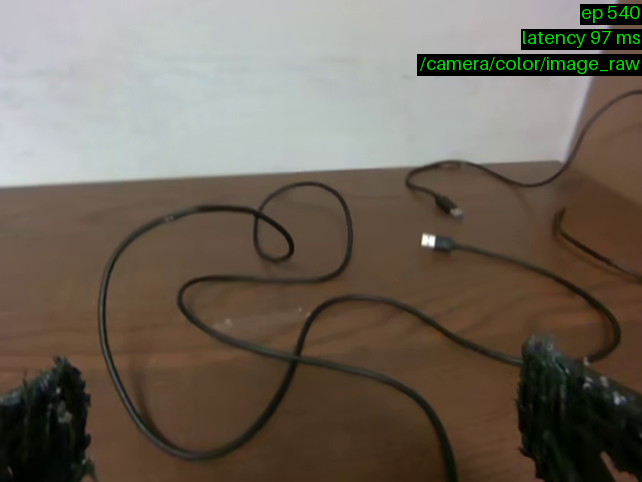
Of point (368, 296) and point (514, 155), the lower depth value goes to point (368, 296).
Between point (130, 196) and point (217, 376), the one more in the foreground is point (217, 376).
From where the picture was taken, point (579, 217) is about 55 cm away.
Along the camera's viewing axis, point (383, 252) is 46 cm out.
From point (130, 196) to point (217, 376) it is 33 cm.
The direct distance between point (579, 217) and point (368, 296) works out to 32 cm.
